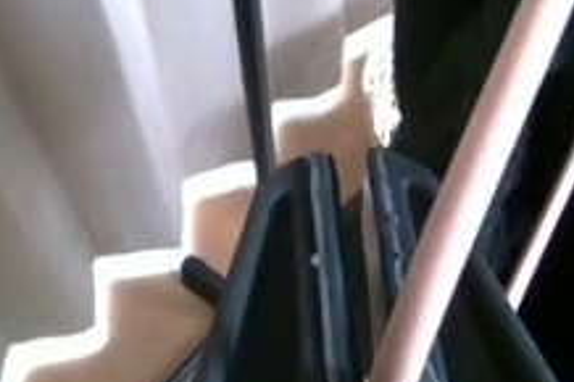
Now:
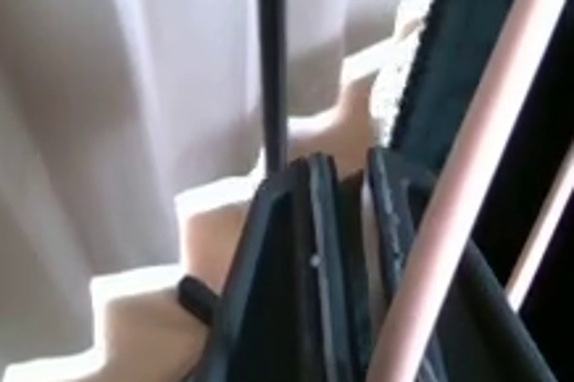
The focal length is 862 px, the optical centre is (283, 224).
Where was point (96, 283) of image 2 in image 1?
[98, 264]
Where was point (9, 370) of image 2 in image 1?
[11, 350]
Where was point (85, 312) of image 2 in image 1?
[87, 293]
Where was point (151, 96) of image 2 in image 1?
[143, 79]
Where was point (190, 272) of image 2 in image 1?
[194, 253]
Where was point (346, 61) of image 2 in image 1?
[347, 39]
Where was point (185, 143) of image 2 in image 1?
[188, 129]
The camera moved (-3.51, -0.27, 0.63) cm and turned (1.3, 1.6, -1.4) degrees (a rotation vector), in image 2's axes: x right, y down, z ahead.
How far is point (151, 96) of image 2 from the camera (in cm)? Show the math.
Same point in image 1: (143, 79)
Lens distortion: small
With the camera's turn undone = (143, 79) rotated by (-1.3, -1.6, 1.4) degrees = (122, 95)
Shift in x = 122 − 151 = -29 px
Pixels from centre = 122 − 283 = -161 px
Depth = (focal length × move right − pixels from centre × move ahead) / shift = (862 × (-3.51) − (-161) × 0.63) / (-29) = (-3025.62 − (-101.43)) / (-29) = -2924.19 / (-29) = 100.8 cm
